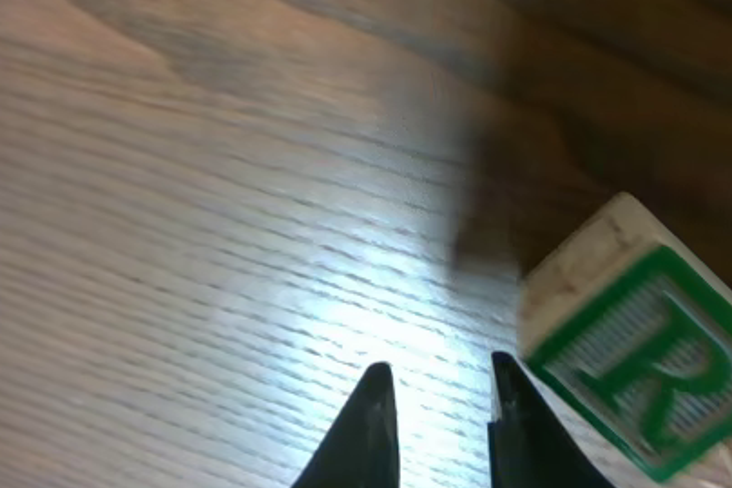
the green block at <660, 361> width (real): 2.8 cm
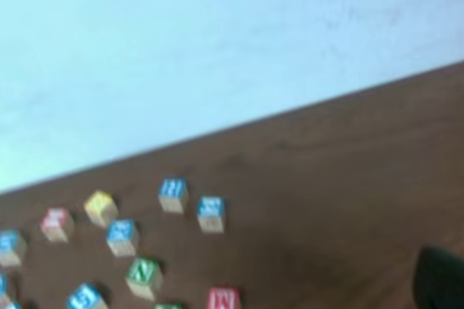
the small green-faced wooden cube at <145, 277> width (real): 3.9 cm
